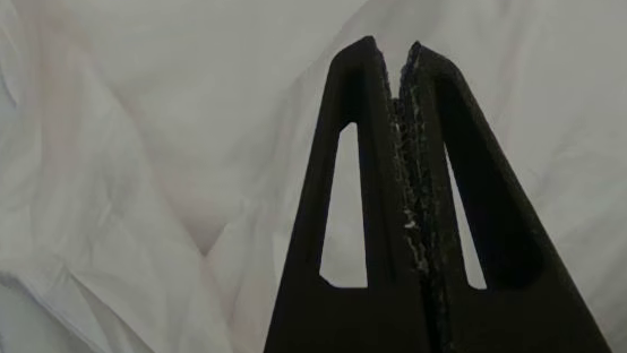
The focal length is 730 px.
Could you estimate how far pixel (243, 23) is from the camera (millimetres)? about 424 mm
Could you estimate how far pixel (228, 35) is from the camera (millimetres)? about 420 mm
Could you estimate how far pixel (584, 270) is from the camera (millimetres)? about 328 mm
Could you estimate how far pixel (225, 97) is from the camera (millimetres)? about 405 mm
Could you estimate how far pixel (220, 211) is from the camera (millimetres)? about 388 mm
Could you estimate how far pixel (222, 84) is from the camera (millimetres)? about 408 mm
